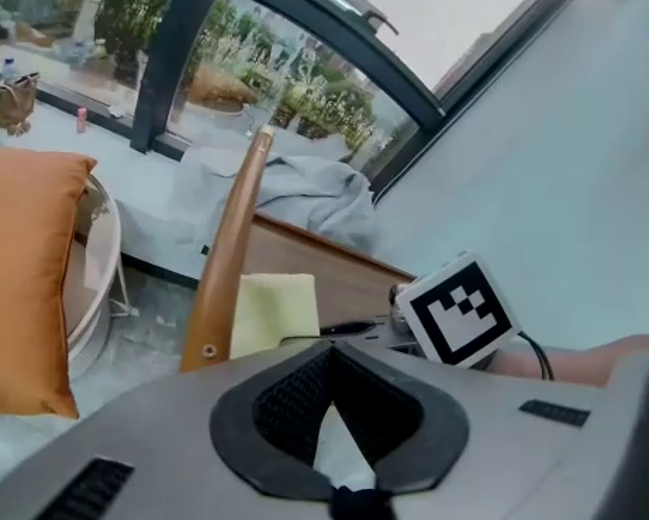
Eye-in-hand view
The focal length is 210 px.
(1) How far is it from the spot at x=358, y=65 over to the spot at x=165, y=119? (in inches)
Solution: approximately 27.9 inches
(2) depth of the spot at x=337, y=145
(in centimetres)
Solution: approximately 90.0 centimetres
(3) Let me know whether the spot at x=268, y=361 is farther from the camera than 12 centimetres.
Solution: no
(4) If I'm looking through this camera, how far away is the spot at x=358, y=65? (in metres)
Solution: approximately 0.508 metres
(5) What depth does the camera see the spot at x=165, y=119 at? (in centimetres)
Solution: approximately 57.1 centimetres
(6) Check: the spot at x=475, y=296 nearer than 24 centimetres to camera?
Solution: yes
